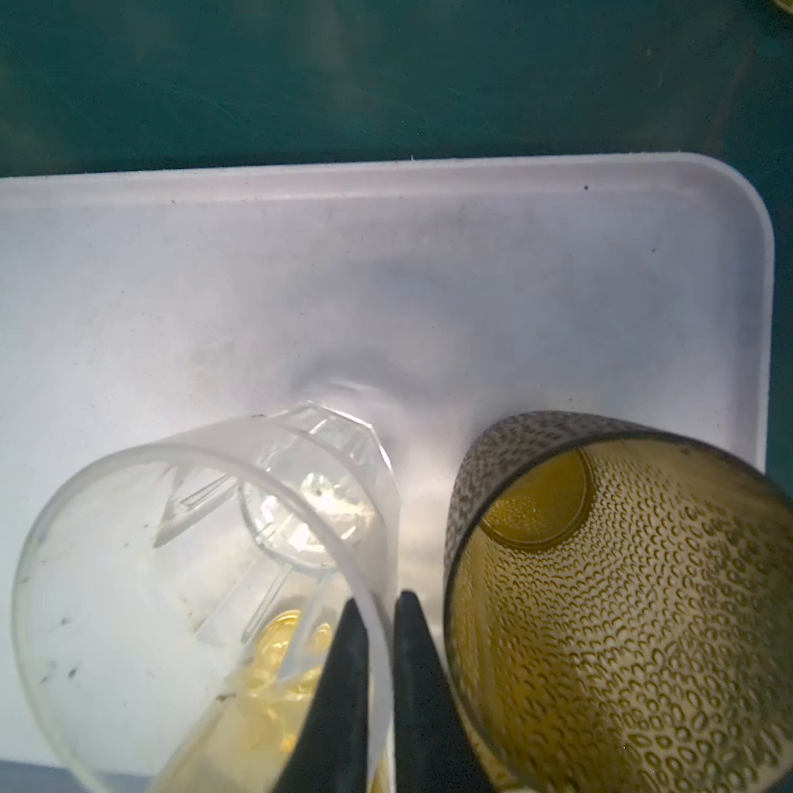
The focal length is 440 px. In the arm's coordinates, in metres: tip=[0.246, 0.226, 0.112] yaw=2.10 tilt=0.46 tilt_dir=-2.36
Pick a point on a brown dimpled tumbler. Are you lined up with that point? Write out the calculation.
Brown dimpled tumbler: at (589, 516)
Spot straight below the gripper: (368, 630)
Error right in the image ~ 0.077 m
Error up in the image ~ -0.002 m
Image right, in the arm's axes = (cos(yaw), sin(yaw)) = (cos(2.10), sin(2.10)) = (-0.505, 0.863)
Image up, in the arm's axes = (-sin(yaw), cos(yaw)) = (-0.863, -0.505)
Move = error right * image right + error up * image up = 0.077 * (-0.505, 0.863) + (-0.002) * (-0.863, -0.505) = (-0.037, 0.067) m
New position = tip + move = (0.246, 0.226) + (-0.037, 0.067) = (0.209, 0.293) m
Length of the move = sqrt((-0.037)**2 + 0.067**2) = 0.077 m
Lined up (within 0.02 m)? 0.077 >= 0.02, so no
